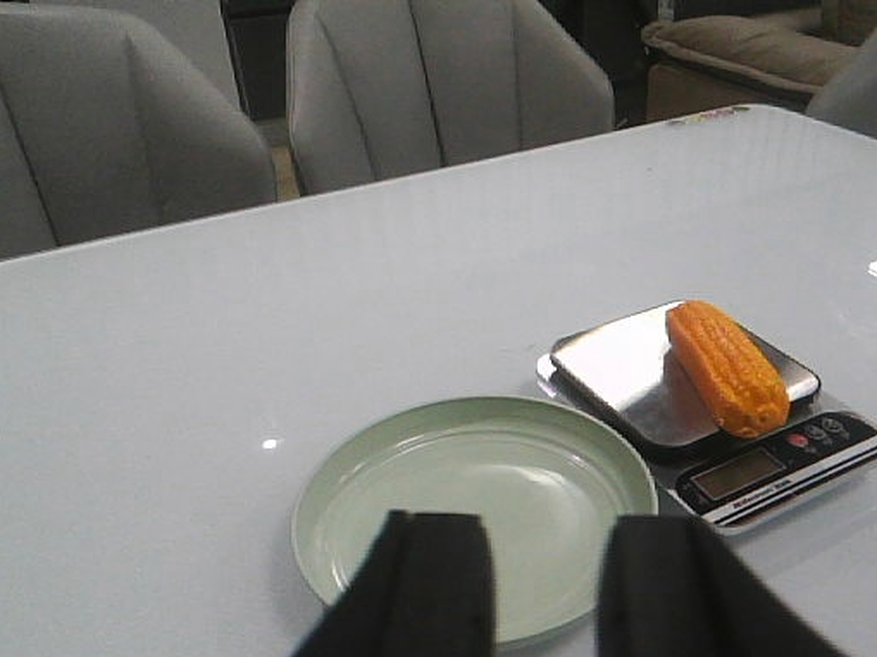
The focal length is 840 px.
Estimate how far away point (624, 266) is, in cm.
76.3
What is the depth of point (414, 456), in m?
0.519
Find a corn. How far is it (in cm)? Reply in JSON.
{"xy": [741, 388], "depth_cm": 46.9}
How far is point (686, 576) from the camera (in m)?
0.097
